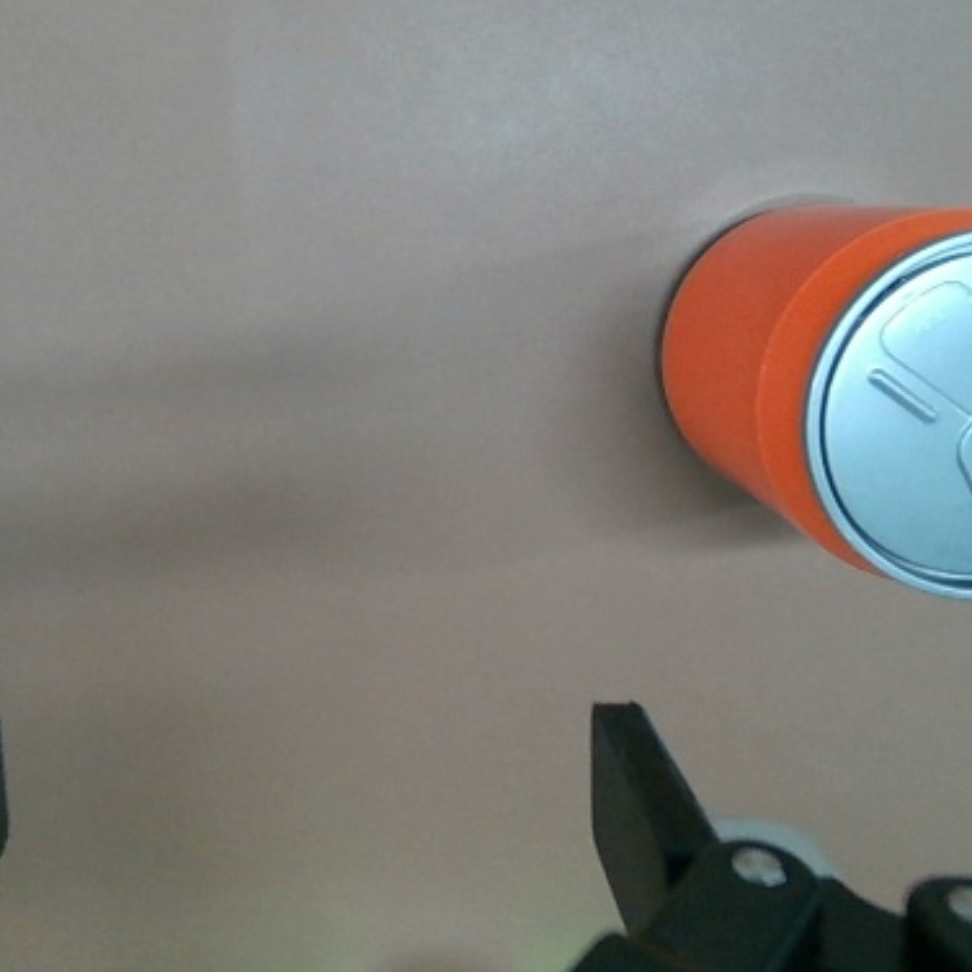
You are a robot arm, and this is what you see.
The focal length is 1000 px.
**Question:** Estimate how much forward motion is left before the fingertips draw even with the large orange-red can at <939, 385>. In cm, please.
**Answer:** 26.7cm

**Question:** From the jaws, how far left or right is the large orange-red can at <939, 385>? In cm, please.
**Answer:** Right by 26.3cm

